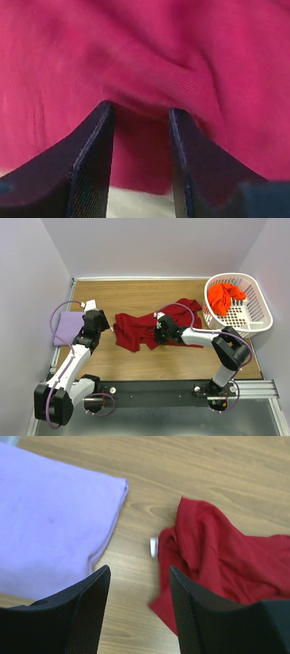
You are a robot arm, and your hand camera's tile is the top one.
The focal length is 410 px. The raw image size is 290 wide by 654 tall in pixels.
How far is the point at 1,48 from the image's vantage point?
15.8 cm

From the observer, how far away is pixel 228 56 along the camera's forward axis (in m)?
0.141

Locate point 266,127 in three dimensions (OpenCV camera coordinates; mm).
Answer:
(44, 6, 148)

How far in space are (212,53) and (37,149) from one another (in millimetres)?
80

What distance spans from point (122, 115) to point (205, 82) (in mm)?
35

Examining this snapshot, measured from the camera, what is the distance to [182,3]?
14.0 cm

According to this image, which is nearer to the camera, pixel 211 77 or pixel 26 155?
pixel 211 77

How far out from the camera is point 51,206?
0.233 ft

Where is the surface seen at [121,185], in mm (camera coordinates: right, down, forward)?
(-9, 29, 167)

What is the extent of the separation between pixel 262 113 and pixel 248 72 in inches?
0.62

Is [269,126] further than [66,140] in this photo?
Yes

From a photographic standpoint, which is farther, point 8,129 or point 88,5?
point 8,129

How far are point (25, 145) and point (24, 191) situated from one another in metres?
0.096

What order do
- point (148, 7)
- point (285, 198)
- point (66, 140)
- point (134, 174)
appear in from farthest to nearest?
point (134, 174) > point (148, 7) > point (66, 140) > point (285, 198)

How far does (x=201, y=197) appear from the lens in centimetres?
7.0

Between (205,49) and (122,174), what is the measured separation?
0.196 ft

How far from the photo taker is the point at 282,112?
14.6 centimetres

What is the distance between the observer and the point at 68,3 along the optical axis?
0.469ft

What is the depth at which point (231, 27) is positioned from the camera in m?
0.140

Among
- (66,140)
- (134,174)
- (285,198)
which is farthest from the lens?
(134,174)

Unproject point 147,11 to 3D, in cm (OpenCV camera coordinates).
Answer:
(0.1, -3.4, 14.1)

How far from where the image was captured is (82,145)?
0.105 m
